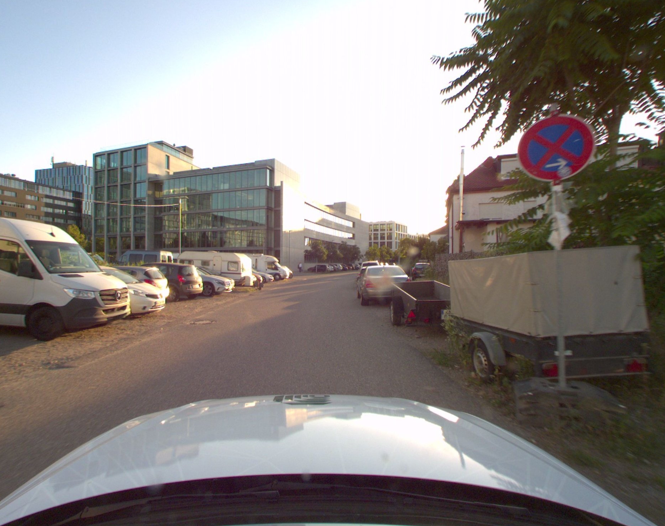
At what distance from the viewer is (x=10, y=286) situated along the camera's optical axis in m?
6.49

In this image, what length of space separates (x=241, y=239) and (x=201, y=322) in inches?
2060

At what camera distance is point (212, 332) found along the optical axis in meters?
7.94

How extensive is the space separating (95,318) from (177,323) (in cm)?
242

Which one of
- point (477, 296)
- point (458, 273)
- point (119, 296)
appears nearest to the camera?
point (477, 296)

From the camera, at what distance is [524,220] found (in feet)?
17.0

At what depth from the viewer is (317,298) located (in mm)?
16224

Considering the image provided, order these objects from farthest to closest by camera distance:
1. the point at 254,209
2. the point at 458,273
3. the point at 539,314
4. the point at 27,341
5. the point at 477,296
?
the point at 254,209
the point at 27,341
the point at 458,273
the point at 477,296
the point at 539,314

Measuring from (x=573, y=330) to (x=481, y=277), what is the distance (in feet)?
3.85

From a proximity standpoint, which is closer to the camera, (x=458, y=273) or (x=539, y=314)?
(x=539, y=314)

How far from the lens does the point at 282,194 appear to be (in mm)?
57081

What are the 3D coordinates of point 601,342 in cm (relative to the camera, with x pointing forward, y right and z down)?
(394, 276, 81)

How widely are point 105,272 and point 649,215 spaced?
10178mm

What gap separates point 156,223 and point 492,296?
245 feet

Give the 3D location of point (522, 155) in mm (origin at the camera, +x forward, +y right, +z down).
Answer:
(3570, 1800, -1021)

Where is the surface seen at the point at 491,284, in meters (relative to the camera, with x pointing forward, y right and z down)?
(4.63, 1.96, 0.27)

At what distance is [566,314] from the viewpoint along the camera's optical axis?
3953 mm

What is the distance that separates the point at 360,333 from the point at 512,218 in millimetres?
3856

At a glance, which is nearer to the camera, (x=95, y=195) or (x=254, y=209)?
(x=254, y=209)

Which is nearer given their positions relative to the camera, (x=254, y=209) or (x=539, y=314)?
(x=539, y=314)

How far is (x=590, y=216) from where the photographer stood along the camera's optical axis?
4977mm

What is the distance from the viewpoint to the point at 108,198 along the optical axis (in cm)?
6916

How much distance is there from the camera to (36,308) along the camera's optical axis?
6.64m
